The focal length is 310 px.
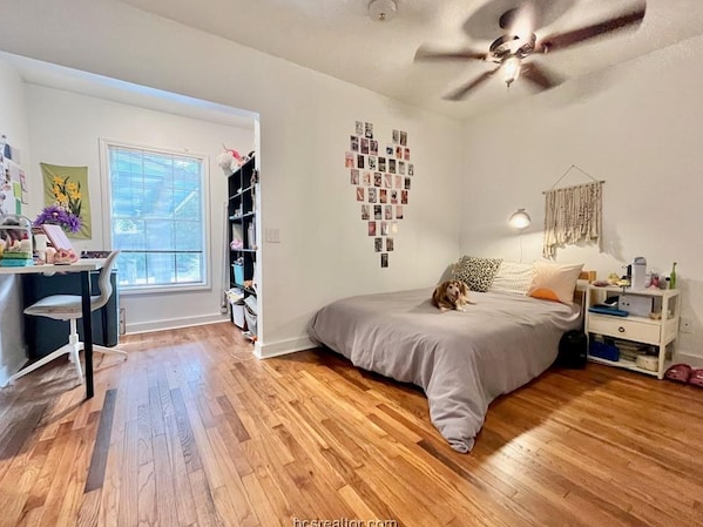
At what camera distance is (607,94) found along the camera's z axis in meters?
2.79

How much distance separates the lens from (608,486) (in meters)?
1.31

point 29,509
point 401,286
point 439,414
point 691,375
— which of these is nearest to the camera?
point 29,509

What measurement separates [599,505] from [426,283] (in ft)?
8.77

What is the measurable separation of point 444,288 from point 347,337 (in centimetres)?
88

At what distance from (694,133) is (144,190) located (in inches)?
202

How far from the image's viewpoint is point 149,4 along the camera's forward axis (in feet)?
6.45

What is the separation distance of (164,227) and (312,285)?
2128mm

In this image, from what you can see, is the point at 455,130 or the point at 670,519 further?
the point at 455,130

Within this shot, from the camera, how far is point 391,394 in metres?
2.07

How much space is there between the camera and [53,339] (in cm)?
262

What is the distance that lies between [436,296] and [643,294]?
1.53m

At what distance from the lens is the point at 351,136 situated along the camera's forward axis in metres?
3.08

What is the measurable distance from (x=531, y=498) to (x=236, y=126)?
14.5ft

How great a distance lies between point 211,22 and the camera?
2.15m

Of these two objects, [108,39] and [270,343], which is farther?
[270,343]

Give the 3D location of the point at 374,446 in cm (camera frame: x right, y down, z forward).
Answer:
(11, 89, 155)

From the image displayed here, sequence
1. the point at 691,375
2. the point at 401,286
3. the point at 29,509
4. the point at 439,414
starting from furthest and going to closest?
the point at 401,286
the point at 691,375
the point at 439,414
the point at 29,509

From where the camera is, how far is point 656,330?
2321 mm

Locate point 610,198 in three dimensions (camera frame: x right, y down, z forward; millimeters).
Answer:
(2321, -583, 2839)

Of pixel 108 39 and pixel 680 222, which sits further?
pixel 680 222

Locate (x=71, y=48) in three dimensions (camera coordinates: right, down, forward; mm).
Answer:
(-1704, -1307, 1838)

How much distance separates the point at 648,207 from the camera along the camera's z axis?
8.66 feet
